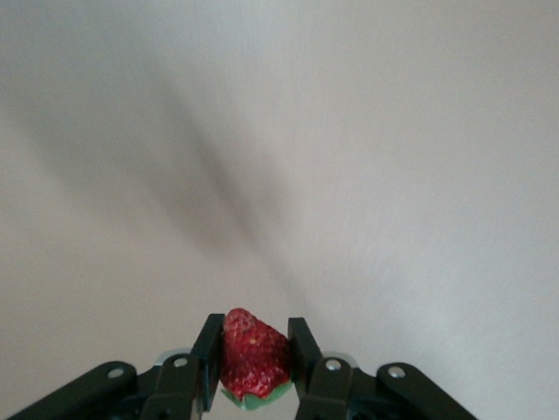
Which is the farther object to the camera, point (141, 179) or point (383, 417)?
point (141, 179)

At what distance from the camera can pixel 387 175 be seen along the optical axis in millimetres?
227

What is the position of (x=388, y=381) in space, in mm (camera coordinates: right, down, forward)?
(32, 51, 105)

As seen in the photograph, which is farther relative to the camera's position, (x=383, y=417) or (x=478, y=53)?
(x=478, y=53)

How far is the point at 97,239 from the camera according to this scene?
23.9 cm

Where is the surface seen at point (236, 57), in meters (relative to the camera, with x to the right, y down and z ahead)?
(-0.026, -0.092, 0.217)

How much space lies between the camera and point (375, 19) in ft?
0.69

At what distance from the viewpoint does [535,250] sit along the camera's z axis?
0.764 ft

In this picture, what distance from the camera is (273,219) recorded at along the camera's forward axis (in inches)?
9.20

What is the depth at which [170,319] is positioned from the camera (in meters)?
0.25

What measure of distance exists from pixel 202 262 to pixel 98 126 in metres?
0.11

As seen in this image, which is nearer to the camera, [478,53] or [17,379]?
[478,53]

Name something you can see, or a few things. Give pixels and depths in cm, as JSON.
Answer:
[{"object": "red strawberry", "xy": [251, 363], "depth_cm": 13.3}]

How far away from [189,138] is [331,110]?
91 millimetres

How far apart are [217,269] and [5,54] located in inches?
7.35

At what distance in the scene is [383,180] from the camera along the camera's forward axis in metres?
0.23

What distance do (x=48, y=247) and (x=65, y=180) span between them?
0.05 m

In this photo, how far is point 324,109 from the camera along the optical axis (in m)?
0.22
